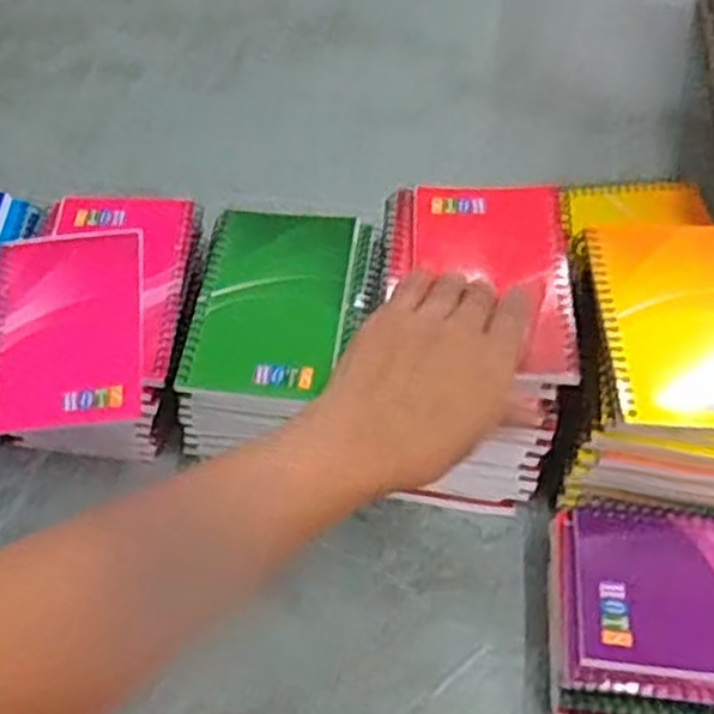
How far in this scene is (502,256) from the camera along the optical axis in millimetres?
492

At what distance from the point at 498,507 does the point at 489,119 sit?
0.36 metres

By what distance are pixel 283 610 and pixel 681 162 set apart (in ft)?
1.57

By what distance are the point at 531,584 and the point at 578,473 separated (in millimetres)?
70

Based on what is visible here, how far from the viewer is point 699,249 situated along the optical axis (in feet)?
1.68

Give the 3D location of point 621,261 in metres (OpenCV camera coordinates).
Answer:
(0.141, -0.051, 0.502)

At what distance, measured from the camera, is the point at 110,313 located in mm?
492

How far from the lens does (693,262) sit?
506mm

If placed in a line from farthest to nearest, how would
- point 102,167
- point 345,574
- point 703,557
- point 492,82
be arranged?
point 492,82 > point 102,167 > point 345,574 > point 703,557

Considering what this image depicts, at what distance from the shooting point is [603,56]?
2.654ft

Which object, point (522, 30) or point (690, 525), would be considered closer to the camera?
point (690, 525)

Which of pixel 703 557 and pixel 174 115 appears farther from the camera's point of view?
pixel 174 115

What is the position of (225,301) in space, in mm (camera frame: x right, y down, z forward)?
(-73, -31, 506)

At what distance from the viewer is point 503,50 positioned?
32.12 inches

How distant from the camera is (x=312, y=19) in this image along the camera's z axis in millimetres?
833

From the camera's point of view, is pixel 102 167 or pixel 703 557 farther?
pixel 102 167

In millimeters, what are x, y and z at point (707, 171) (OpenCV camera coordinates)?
(268, -142, 723)

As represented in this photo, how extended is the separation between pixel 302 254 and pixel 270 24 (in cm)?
39.0

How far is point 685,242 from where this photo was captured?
1.689 feet

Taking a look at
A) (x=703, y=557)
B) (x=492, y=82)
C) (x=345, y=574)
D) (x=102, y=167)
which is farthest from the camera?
(x=492, y=82)

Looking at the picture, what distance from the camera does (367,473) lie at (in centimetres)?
35.6

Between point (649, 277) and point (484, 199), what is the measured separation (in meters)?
0.10

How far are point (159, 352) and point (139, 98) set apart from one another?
35.5cm
